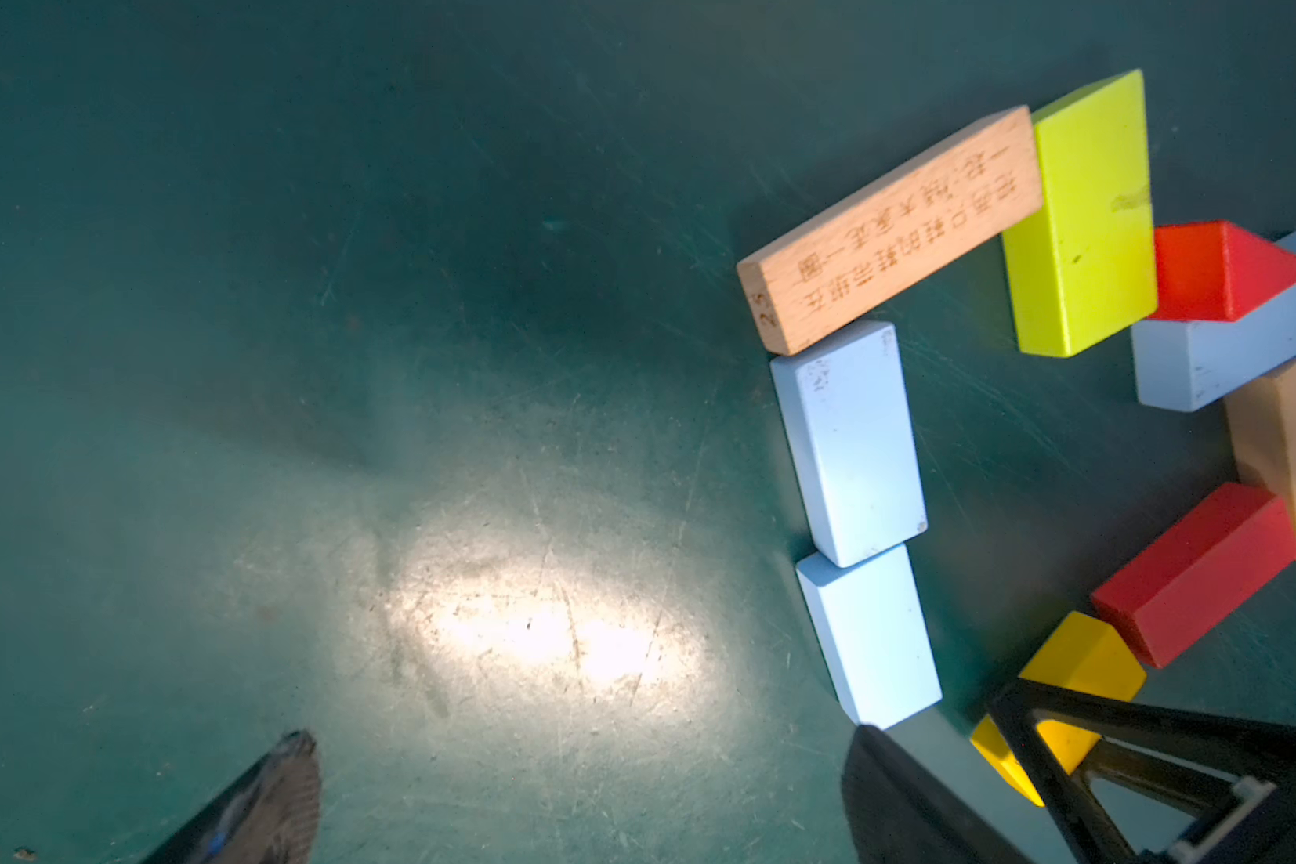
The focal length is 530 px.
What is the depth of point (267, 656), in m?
0.15
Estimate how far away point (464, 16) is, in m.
0.12
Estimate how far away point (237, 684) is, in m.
0.15
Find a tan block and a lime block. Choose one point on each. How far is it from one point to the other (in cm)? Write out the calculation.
Tan block: at (894, 229), depth ≈ 13.0 cm
Lime block: at (1085, 214), depth ≈ 13.6 cm
Difference across the image ≈ 5.3 cm
Depth difference = 13.6 - 13.0 = 0.6 cm
Distance = √(difference across the image² + depth difference²) = √(5.3² + 0.6²) = 5.3 cm
